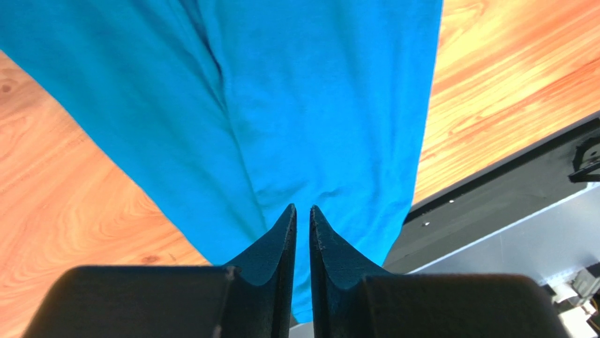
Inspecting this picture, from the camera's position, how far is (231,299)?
0.108 feet

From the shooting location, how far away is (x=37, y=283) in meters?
0.25

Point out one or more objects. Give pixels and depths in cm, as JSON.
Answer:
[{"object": "teal cloth", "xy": [281, 106], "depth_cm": 19.1}, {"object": "black rail", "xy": [493, 190], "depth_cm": 32.5}]

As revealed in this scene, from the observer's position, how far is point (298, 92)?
188 mm

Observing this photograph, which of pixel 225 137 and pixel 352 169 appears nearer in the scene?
pixel 225 137

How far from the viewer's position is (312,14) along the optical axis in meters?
0.16

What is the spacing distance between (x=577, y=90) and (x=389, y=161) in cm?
16.9

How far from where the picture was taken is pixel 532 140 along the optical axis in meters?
0.28

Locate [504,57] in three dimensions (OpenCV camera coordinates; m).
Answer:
(0.139, -0.079, 0.209)

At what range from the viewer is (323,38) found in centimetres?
16.8

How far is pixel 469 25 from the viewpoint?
18.5 centimetres

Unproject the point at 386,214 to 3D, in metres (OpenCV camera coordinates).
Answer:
(0.078, 0.040, 0.291)

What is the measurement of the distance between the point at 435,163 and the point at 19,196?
1.012 feet

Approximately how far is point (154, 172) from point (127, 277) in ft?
0.59

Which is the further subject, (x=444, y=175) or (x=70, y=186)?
(x=444, y=175)

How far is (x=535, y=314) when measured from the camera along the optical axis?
30 mm

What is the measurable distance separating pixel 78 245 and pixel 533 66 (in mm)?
367

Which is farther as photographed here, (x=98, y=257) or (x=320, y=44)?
(x=98, y=257)
